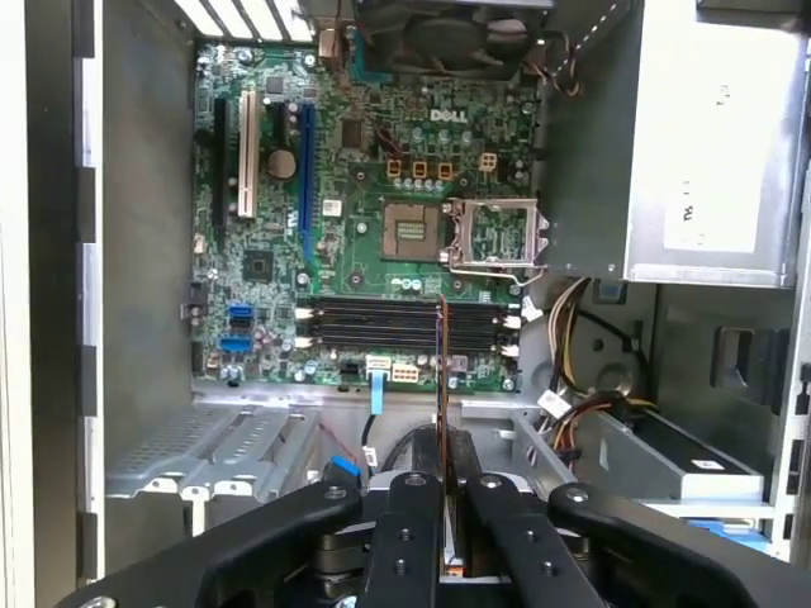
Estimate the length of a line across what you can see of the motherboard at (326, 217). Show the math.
Physical size ≈ 24.6 cm
Opposite edges: (194, 212), (536, 227)
Size in pixels = √((536 - 194)² + (227 - 212)²) = 342 px
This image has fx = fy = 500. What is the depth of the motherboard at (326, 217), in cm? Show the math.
Depth = focal length × physical size / size in pixels = 500 × 24.6 / 342 = 36.0 cm
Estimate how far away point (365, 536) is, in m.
0.105
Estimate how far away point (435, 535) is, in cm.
9.0
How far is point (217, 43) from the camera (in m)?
0.353
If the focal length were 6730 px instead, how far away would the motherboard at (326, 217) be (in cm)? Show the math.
Depth = focal length × physical size / size in pixels = 6730 × 24.6 / 342 = 484.1 cm
